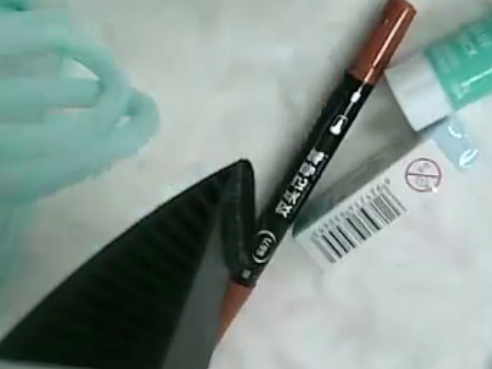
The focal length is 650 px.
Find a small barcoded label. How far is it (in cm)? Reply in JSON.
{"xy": [376, 210], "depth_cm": 21.5}
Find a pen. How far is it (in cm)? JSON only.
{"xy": [343, 105], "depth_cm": 20.7}
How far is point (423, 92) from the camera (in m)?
0.199
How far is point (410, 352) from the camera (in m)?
0.224
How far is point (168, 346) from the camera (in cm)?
8.8
